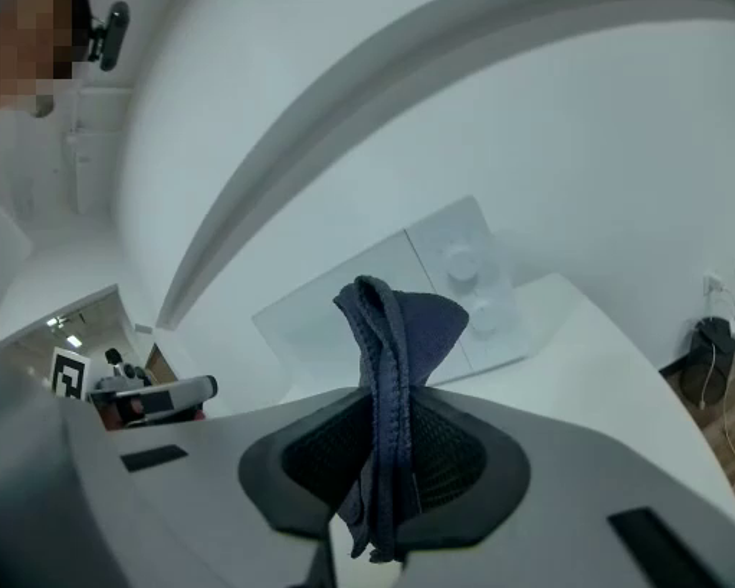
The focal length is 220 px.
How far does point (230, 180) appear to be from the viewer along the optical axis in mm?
682

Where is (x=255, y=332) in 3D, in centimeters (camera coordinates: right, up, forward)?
(-67.6, -23.7, 125.1)

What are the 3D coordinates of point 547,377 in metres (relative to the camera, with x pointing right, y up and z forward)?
(0.243, -0.120, 0.233)

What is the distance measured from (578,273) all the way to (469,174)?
1.479 feet

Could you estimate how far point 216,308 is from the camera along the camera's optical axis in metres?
1.37

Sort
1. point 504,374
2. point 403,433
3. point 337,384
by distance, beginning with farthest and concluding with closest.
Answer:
point 337,384 → point 504,374 → point 403,433

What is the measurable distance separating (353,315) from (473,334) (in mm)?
245

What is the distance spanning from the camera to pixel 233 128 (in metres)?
0.58

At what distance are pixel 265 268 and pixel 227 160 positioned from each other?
49.8 centimetres

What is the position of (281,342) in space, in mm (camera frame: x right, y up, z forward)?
(-174, -99, 426)

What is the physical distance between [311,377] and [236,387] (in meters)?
1.87

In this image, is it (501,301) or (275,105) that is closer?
(501,301)

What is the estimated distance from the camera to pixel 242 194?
83.2cm

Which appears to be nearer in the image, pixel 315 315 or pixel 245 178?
pixel 315 315

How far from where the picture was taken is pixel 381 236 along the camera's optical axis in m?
0.70

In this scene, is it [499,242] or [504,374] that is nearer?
[504,374]

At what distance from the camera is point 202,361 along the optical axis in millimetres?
1990

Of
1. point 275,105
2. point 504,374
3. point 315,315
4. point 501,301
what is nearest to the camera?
point 501,301

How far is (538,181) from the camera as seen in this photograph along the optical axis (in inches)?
17.41

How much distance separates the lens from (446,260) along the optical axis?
26.1 centimetres

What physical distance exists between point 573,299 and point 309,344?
1.691ft

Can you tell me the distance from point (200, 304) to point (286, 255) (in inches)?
43.84

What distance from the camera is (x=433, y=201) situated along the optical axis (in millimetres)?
587
